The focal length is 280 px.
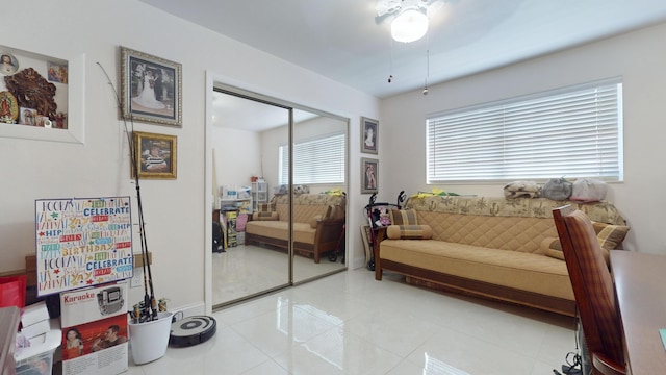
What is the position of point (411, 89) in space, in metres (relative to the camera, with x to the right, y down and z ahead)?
(1.17, -1.47, 4.12)

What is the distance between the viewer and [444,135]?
3957 mm

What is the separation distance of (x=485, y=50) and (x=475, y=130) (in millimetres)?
1061

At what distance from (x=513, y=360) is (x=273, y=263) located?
2637 mm

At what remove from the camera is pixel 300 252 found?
3619 mm

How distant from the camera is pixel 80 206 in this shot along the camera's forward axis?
171 centimetres

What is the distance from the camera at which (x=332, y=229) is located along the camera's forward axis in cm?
404

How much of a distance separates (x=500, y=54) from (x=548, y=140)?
1116 millimetres

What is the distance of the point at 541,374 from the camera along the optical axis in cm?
172

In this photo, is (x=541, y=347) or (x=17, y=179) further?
(x=541, y=347)

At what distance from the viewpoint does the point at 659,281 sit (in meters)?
1.16

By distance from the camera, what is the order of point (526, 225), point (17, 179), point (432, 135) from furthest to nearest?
point (432, 135), point (526, 225), point (17, 179)

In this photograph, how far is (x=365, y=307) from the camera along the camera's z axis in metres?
2.74

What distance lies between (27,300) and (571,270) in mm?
2787

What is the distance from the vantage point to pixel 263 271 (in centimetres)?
348

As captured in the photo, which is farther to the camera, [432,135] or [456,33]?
[432,135]

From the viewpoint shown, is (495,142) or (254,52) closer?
(254,52)

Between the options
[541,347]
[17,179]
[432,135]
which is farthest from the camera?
[432,135]

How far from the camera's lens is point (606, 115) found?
2.82 metres

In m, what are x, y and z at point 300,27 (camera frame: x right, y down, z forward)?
(-0.30, -1.47, 2.54)

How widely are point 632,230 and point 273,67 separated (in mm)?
3930

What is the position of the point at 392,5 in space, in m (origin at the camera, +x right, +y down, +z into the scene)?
(0.48, -1.45, 2.21)

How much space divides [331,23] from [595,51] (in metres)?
2.71
